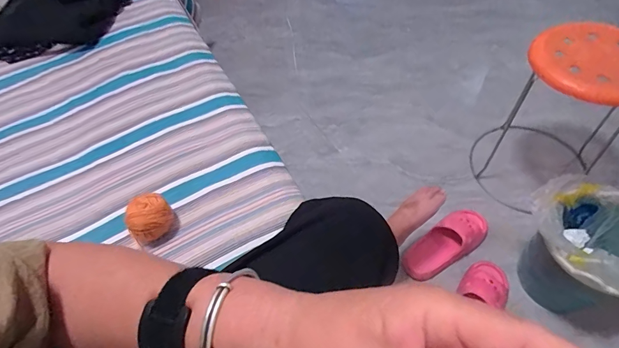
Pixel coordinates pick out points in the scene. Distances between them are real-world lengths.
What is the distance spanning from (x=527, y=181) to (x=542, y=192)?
0.380 meters

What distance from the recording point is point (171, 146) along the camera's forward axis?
2.241 ft

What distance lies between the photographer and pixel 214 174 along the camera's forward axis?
0.641m

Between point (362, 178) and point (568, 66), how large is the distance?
2.110 feet

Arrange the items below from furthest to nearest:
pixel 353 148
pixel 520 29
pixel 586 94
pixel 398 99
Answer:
pixel 520 29
pixel 398 99
pixel 353 148
pixel 586 94

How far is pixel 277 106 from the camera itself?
1480 millimetres

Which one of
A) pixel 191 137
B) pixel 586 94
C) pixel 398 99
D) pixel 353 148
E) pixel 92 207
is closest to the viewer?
pixel 92 207

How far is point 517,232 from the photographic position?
3.641ft

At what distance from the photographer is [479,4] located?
192.9 centimetres

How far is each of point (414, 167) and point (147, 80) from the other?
2.832 feet

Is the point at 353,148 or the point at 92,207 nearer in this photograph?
the point at 92,207

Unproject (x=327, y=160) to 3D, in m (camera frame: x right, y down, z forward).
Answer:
(0.064, -0.046, 1.309)

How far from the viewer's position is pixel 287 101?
151.7 centimetres

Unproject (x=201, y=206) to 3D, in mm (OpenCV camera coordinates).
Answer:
(-176, 52, 608)

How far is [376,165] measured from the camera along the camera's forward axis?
4.241 ft

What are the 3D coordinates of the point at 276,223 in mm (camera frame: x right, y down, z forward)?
(-52, 78, 587)

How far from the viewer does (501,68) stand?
5.312 ft

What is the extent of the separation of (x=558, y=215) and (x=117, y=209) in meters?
0.904

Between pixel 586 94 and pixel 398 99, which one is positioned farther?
pixel 398 99

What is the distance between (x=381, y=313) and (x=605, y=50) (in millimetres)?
1104

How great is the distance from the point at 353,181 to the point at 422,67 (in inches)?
26.08

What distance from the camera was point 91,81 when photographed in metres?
0.832

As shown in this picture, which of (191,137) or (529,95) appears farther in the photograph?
(529,95)
